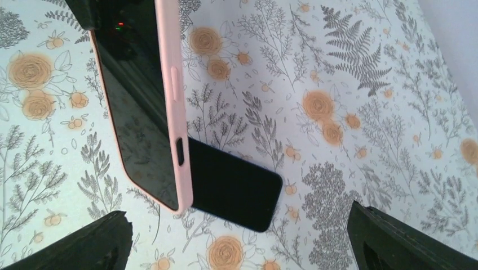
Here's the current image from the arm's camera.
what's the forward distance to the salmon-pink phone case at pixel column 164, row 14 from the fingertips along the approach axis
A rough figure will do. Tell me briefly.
47 mm or so.

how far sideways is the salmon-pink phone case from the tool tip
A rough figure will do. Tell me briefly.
About 37 mm to the left, I think.

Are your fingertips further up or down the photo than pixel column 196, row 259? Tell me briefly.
The fingertips are further up in the photo.

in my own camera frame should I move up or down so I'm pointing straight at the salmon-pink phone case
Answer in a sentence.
It has to go up to point at the salmon-pink phone case.

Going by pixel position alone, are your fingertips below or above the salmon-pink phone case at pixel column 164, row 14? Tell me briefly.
In the picture, the fingertips are below the salmon-pink phone case at pixel column 164, row 14.

